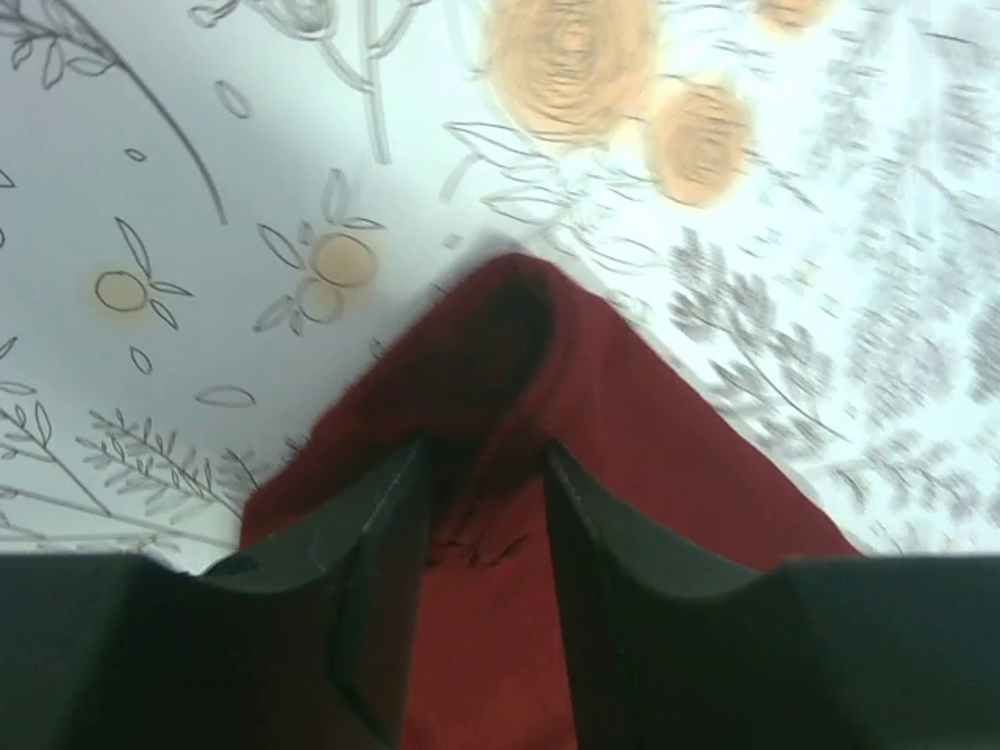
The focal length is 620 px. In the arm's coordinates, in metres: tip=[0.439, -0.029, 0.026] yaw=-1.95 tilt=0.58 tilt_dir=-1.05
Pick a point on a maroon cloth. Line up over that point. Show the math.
Maroon cloth: pixel (522, 360)
Where the gripper would land: (481, 453)
Gap right in the image ≈ 0.012 m
Gap up in the image ≈ 0.022 m
Image right, in the arm's axes = (cos(yaw), sin(yaw)) = (cos(-1.95), sin(-1.95)) = (-0.370, -0.929)
Image up, in the arm's axes = (-sin(yaw), cos(yaw)) = (0.929, -0.370)
Move = gap right × image right + gap up × image up = 0.012 × (-0.370, -0.929) + 0.022 × (0.929, -0.370) = (0.016, -0.019) m
New position = tip + move = (0.439, -0.029) + (0.016, -0.019) = (0.455, -0.048) m
Length of the move = √(0.016² + (-0.019)²) = 0.025 m
Lined up already (within 0.02 m)? 0.025 ≥ 0.02, so no
